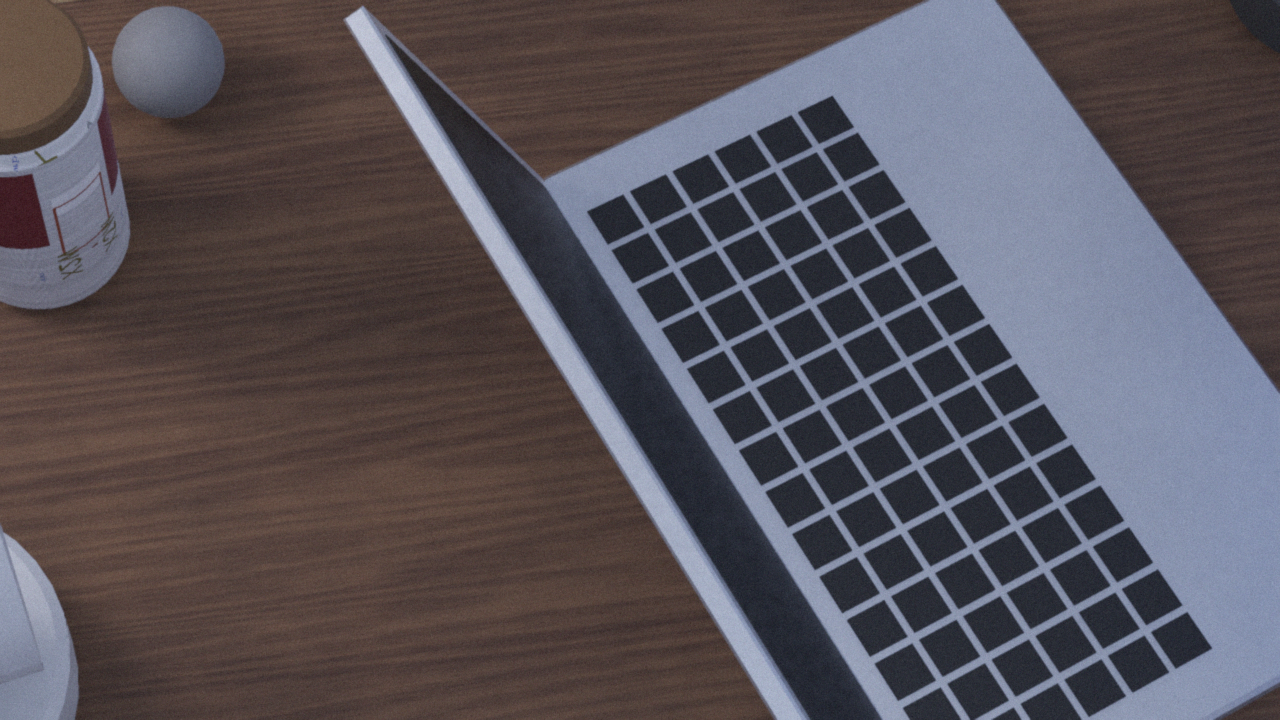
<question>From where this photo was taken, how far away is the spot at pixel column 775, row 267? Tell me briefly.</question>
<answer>It's roughly 111.3 centimeters from the lens.</answer>
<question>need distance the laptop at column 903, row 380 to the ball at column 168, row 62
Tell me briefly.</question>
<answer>Around 30.2 centimeters.</answer>
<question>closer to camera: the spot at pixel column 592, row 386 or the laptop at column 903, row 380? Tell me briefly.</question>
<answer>Closer: the spot at pixel column 592, row 386</answer>
